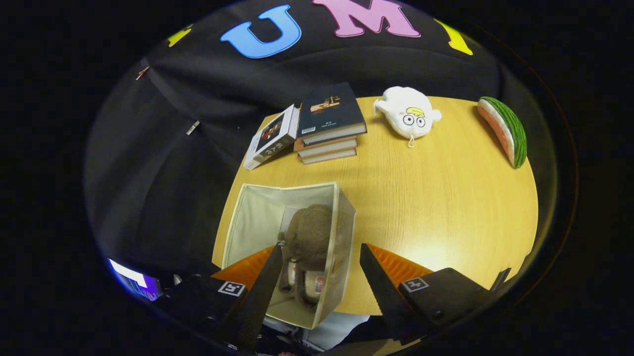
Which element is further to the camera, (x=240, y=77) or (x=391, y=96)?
(x=240, y=77)

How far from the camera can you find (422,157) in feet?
1.204

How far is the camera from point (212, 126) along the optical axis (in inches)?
32.03

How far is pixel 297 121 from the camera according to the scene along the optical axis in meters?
0.477

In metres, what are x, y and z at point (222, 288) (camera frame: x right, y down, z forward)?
(-0.057, 0.069, 0.060)

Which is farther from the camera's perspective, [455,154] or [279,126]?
[279,126]

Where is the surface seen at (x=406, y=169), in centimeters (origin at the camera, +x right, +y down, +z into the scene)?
(21.5, -4.2, 37.2)

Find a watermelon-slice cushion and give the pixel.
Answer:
[504, 128]

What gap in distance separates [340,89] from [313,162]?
30.2 cm

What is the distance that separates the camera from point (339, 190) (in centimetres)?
23.2

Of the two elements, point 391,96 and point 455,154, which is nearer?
point 455,154

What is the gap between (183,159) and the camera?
27.19 inches

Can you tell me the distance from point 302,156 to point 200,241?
841 mm

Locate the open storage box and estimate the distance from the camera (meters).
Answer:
[257,222], 0.356 meters

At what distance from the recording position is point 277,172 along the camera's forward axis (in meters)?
0.551

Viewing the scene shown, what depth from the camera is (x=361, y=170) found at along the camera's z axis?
1.390ft

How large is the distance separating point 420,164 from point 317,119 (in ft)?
0.987

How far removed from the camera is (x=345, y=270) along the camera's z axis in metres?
0.304

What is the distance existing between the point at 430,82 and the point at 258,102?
867 millimetres

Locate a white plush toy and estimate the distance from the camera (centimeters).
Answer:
(408,116), 34.4 centimeters

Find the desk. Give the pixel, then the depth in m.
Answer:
[436, 198], 0.308 m

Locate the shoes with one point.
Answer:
(307,247)
